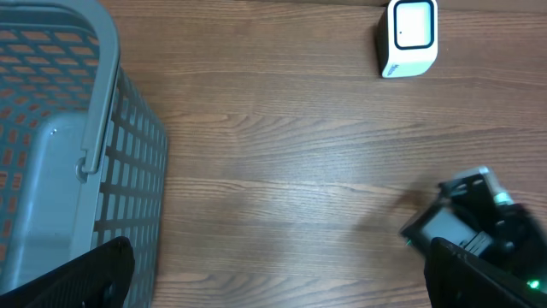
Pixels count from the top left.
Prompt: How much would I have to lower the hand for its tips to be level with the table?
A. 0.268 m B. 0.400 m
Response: B

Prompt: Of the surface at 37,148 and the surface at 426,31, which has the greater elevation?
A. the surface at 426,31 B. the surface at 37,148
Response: A

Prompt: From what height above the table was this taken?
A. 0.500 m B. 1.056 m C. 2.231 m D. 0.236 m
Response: A

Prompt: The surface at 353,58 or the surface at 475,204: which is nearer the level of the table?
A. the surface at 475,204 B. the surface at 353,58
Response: B

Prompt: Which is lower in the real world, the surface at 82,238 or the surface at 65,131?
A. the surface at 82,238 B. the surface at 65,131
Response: B

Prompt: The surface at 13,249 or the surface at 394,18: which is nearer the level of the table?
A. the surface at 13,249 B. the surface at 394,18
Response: A

